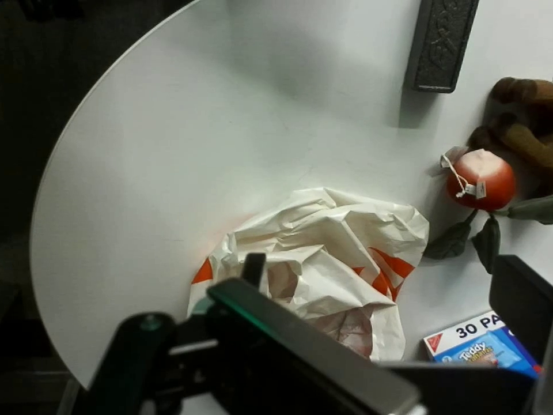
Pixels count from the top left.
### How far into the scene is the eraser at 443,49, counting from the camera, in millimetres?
456 millimeters

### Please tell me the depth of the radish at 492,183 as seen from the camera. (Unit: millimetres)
488 millimeters

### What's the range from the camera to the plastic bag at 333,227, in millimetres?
533 millimeters

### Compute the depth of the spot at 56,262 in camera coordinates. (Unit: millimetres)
572 millimeters

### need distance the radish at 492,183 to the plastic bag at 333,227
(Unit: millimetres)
196 millimeters

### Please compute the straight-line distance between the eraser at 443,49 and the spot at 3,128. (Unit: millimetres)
1387 millimeters

